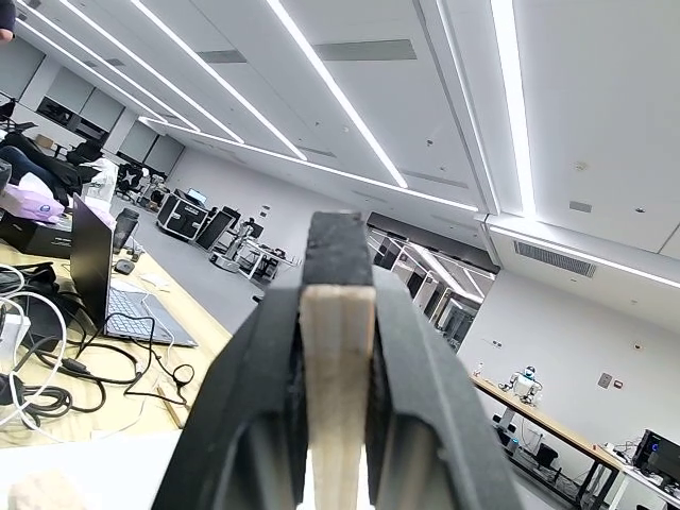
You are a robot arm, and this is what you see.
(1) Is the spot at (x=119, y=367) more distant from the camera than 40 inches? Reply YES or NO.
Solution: NO
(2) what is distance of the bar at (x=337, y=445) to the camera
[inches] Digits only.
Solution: 2.9
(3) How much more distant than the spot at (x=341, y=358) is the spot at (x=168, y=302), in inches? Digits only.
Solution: 41.0
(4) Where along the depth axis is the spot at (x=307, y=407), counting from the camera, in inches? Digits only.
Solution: 2.7
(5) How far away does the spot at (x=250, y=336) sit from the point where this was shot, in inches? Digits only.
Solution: 2.5
